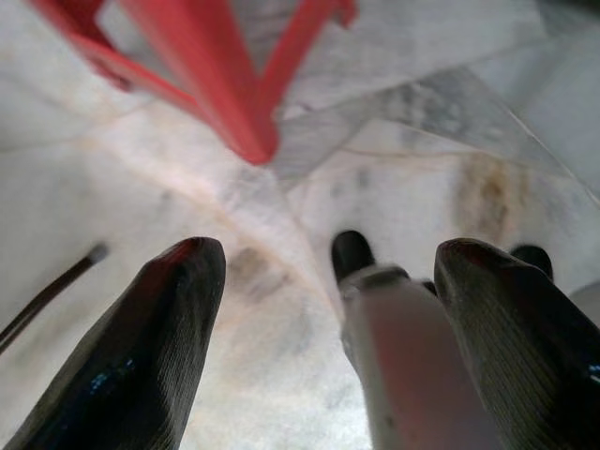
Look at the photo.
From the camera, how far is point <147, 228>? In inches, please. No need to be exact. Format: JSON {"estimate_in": 26}
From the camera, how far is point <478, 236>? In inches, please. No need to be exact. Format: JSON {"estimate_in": 25}
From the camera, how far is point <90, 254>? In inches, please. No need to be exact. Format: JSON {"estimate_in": 26}
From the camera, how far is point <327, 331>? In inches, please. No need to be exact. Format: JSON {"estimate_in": 25}
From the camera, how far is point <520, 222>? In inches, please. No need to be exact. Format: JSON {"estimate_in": 25}
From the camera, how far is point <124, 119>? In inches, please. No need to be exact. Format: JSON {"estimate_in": 27}
